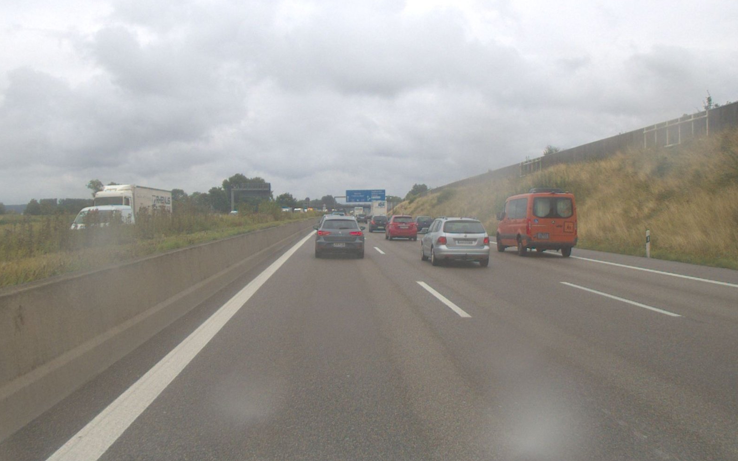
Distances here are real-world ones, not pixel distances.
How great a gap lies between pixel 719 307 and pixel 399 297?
18.3 feet

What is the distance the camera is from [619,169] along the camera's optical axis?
197ft

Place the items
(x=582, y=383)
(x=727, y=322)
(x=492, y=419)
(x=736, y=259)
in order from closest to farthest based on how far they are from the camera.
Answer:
(x=492, y=419) < (x=582, y=383) < (x=727, y=322) < (x=736, y=259)

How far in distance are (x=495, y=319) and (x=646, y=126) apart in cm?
5478

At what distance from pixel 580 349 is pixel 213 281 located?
7432mm

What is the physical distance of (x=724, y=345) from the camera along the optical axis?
9335 millimetres

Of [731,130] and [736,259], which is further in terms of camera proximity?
[731,130]

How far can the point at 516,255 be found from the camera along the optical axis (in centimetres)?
2882

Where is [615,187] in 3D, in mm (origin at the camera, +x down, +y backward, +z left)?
(-2938, -54303, -17634)

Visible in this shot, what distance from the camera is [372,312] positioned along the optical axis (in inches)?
465

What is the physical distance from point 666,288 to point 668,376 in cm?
982

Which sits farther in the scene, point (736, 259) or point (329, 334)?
point (736, 259)

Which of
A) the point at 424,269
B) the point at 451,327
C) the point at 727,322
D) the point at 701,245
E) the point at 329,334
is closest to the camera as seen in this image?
the point at 329,334

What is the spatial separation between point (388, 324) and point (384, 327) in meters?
0.21

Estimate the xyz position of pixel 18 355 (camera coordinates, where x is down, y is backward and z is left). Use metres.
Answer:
(0.86, -5.38, 2.52)

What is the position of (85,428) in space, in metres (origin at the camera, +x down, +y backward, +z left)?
(1.35, -5.37, 2.03)

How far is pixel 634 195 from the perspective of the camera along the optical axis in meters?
48.1

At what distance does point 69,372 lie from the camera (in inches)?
243

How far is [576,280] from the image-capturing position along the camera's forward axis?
60.2 ft

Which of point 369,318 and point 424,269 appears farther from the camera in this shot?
point 424,269

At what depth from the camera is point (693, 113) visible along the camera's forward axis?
53029 millimetres

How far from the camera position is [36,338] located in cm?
573

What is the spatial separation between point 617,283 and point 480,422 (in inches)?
503
